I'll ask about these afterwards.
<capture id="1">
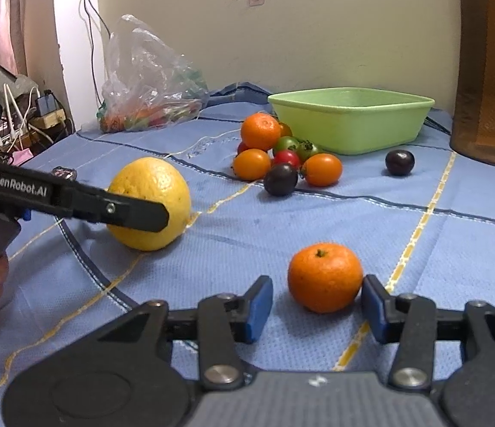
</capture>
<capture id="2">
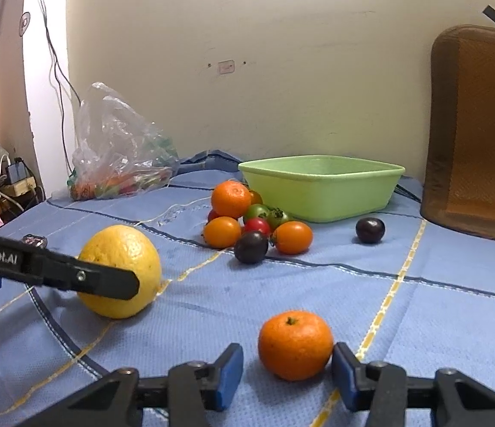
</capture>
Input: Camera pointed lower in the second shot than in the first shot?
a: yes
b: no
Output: b: no
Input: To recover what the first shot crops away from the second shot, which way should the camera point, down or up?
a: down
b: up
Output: b: up
